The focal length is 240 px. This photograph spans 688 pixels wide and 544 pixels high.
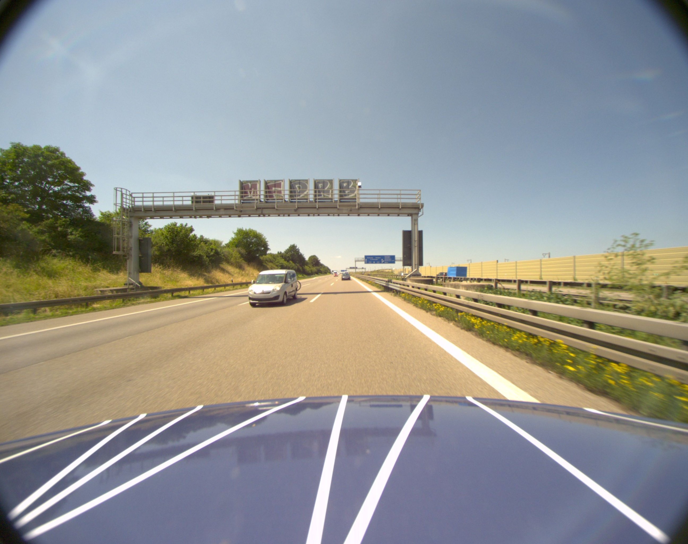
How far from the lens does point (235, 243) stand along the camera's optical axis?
55311 millimetres

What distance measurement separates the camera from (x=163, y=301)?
1635 cm

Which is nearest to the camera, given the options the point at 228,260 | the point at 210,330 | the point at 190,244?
the point at 210,330

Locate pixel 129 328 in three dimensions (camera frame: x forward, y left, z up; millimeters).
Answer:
(8211, 7349, -1822)

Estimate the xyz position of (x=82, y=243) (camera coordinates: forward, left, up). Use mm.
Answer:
(19433, 21141, 2477)

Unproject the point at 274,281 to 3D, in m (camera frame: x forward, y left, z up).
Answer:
(14.33, 4.22, -0.43)

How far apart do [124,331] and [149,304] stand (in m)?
9.09

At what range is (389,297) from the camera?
47.5 ft

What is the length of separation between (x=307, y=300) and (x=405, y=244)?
8.55 meters

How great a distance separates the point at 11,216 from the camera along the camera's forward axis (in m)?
15.1

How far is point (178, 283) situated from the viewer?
24719 mm

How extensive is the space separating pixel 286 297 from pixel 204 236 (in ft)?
121

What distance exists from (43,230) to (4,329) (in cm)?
1406

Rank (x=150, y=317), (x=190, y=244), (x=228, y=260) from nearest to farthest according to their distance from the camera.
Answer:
(x=150, y=317)
(x=190, y=244)
(x=228, y=260)

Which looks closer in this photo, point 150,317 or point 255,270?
point 150,317

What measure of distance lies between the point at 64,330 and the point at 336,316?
9237 millimetres

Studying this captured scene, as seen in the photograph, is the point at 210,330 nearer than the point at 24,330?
Yes

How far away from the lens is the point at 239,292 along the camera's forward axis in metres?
22.8

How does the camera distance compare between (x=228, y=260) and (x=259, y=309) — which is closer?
(x=259, y=309)

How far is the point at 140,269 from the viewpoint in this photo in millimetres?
18400

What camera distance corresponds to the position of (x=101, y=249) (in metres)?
20.9

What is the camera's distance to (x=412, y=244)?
17.7 meters

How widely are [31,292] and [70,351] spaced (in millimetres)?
13214
